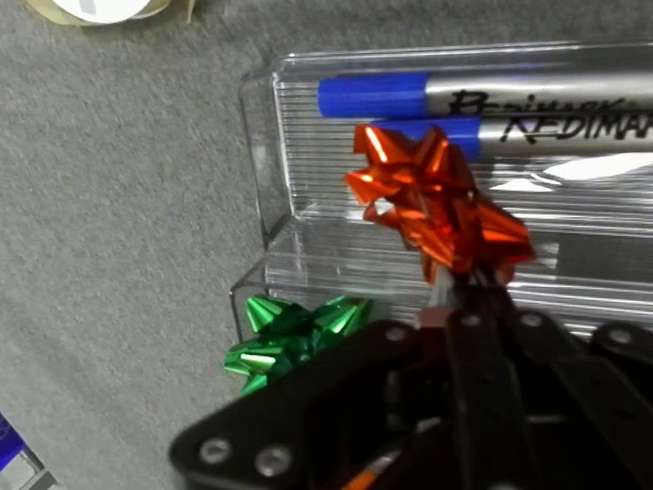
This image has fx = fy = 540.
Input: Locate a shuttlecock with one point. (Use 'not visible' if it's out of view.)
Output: not visible
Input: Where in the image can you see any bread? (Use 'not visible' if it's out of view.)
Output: not visible
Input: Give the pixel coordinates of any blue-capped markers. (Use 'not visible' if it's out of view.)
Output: <566, 96>
